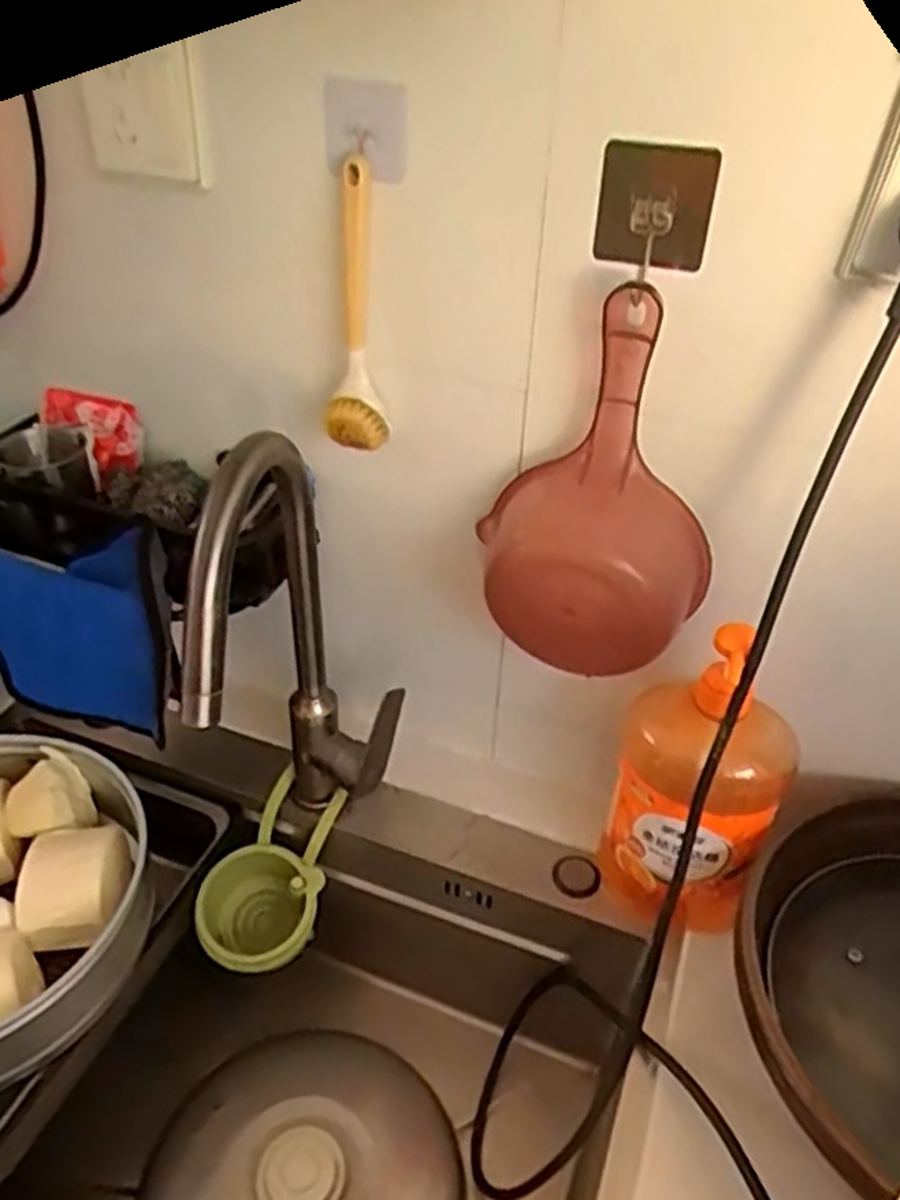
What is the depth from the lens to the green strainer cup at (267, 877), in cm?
76.6
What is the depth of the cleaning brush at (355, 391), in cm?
60.4
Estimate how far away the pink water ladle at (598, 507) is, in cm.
58.1
